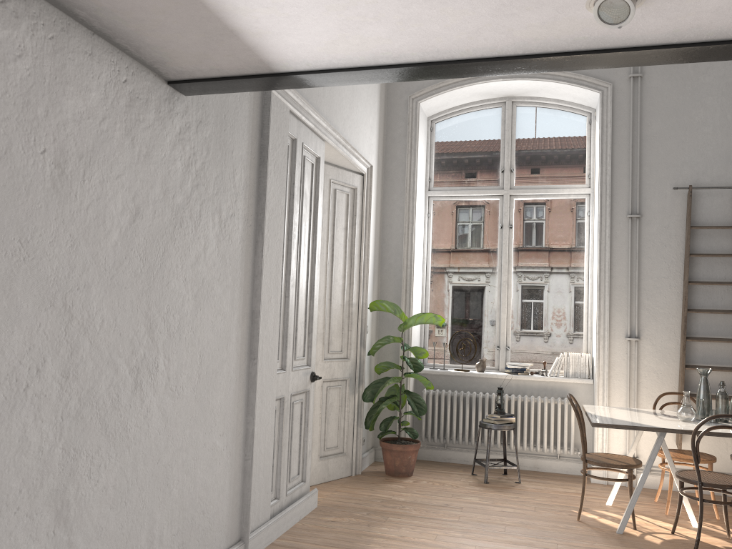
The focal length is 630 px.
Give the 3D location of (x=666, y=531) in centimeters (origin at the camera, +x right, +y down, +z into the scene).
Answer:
(216, 181, 456)

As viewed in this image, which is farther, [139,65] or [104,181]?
[139,65]

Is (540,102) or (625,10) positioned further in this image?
(540,102)

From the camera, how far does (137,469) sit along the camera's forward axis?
270 cm

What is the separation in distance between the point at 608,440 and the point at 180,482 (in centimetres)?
432

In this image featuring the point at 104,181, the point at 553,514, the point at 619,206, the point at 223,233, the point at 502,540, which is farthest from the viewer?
the point at 619,206

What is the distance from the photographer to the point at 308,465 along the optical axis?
477 centimetres

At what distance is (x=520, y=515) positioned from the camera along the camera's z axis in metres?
4.82

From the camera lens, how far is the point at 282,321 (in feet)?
14.0

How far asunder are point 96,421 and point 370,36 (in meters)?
1.79

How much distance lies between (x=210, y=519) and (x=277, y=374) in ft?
3.54

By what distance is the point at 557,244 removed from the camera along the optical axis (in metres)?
6.68

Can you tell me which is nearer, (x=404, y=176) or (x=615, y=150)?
(x=615, y=150)

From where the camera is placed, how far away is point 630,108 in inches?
240

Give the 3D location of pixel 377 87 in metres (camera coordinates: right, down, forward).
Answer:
(0.12, -1.95, 6.42)

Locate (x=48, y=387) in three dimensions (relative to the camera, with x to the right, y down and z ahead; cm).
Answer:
(-110, 37, 220)

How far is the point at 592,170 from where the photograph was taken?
6598mm

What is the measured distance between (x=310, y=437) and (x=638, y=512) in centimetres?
267

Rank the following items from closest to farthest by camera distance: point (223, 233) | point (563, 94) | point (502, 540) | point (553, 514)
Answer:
point (223, 233), point (502, 540), point (553, 514), point (563, 94)

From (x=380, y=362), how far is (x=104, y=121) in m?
4.09

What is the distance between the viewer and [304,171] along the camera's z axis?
460 centimetres

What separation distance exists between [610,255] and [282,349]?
347cm

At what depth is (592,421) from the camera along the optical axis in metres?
4.48
